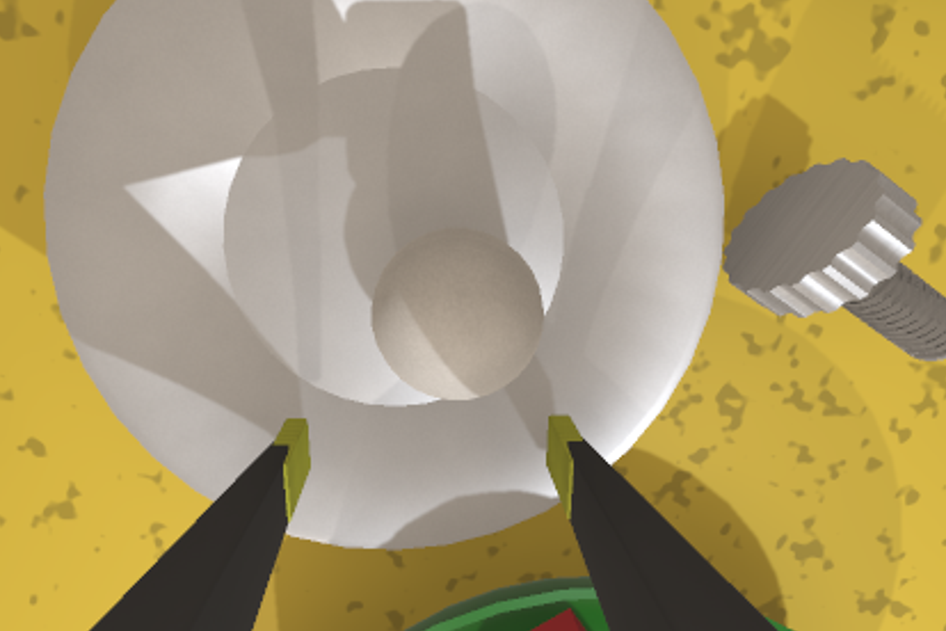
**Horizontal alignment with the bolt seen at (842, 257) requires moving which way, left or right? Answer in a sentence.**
To center on the bolt seen at (842, 257), the arm must translate right.

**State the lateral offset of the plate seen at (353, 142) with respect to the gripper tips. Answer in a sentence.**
Taken left-right from the claw, the plate seen at (353, 142) is located 2cm left.

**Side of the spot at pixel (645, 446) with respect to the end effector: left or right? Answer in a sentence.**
For alignment with the spot at pixel (645, 446), the direction of travel is right.

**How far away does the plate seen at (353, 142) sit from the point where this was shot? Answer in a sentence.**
The camera is separated from the plate seen at (353, 142) by 13cm.

